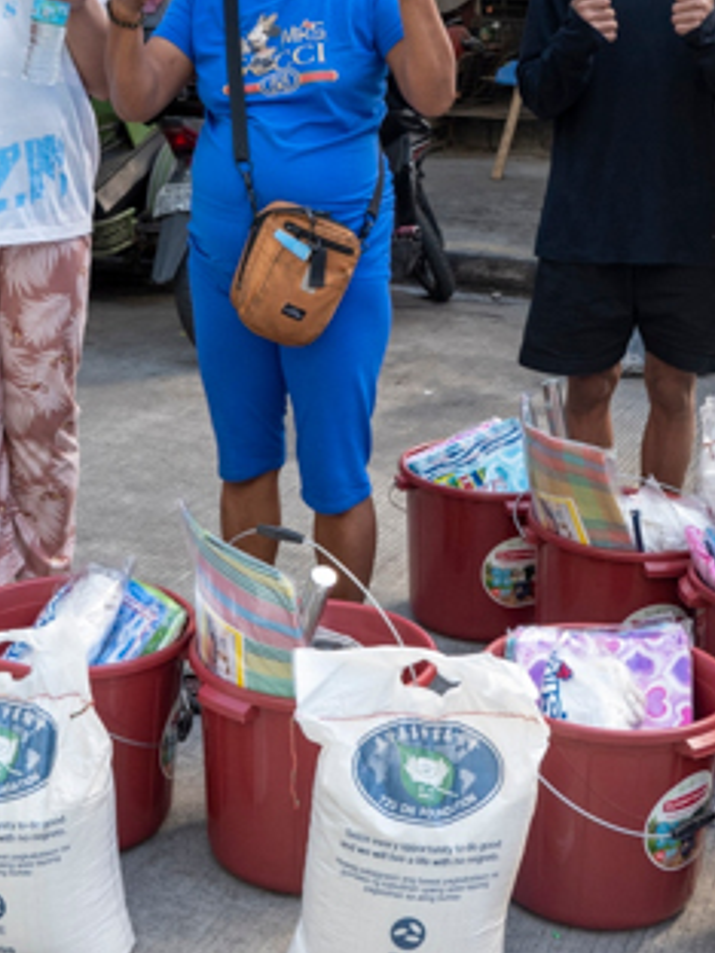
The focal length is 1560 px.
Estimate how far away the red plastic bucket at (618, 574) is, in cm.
307.6
